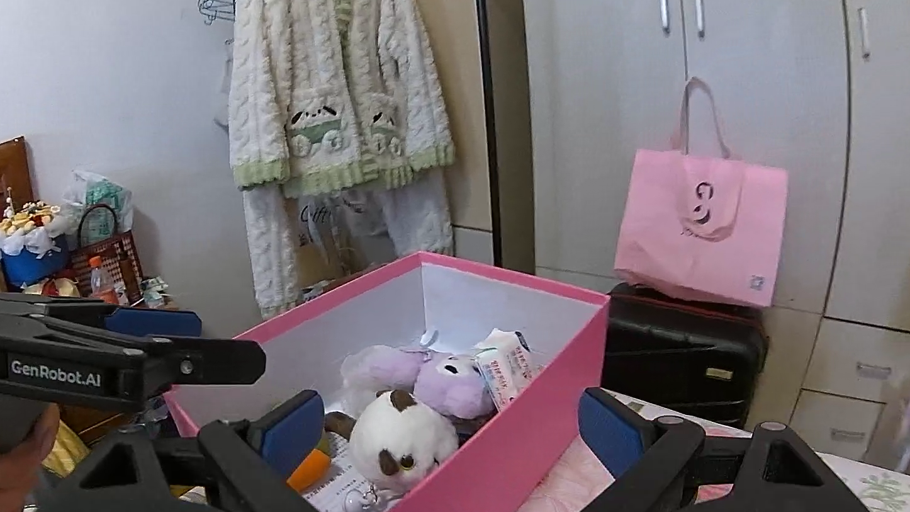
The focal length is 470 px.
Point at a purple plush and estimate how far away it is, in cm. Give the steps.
Pixel: (443, 377)
Endpoints: (414, 387), (486, 387)
Span in pixels = 486 − 414 = 72 px
Actual span ≈ 5.0 cm
Distance = focal length × actual span / span in pixels = 470 × 5.0 / 72 = 32.6 cm
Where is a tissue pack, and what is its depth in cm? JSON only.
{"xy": [506, 361], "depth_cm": 32.2}
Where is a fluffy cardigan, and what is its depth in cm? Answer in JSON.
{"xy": [336, 72], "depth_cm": 95.1}
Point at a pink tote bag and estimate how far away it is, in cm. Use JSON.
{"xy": [704, 229], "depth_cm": 76.4}
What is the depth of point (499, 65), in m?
1.15
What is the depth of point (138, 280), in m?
1.10
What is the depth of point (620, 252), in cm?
85.3
